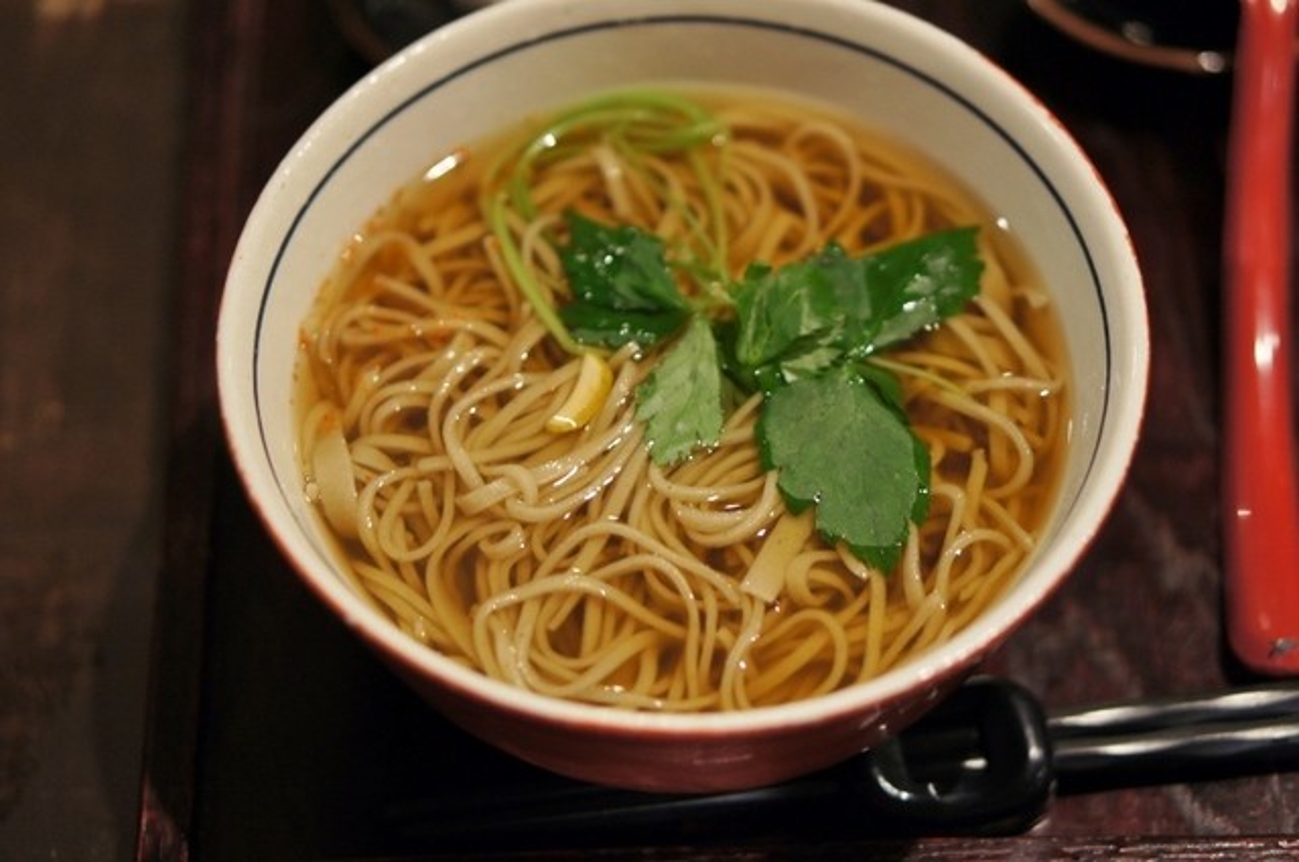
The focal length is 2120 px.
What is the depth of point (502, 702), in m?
0.304
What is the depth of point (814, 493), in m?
0.353
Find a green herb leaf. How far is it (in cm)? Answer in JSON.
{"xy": [849, 305], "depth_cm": 37.1}
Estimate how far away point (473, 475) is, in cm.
36.3
